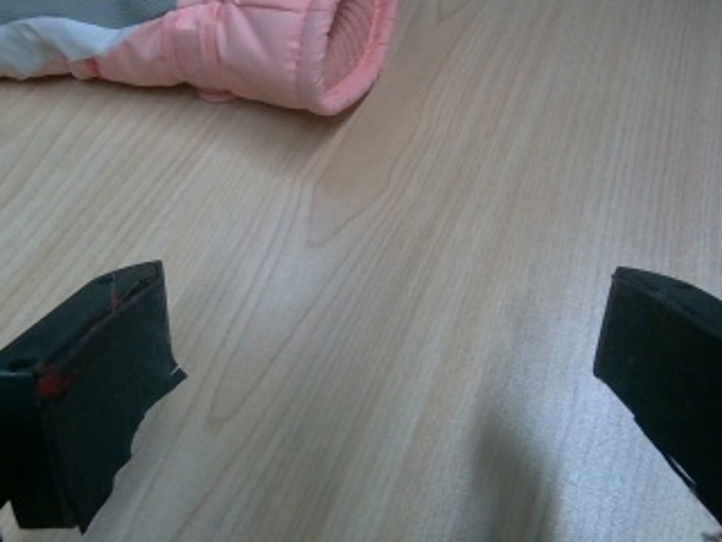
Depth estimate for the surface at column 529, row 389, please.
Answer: Approximately 13 cm
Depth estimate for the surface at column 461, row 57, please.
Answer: Approximately 20 cm
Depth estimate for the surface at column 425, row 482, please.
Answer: Approximately 11 cm
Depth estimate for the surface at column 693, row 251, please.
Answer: Approximately 15 cm
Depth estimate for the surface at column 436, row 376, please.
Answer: Approximately 13 cm
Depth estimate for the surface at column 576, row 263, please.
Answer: Approximately 14 cm
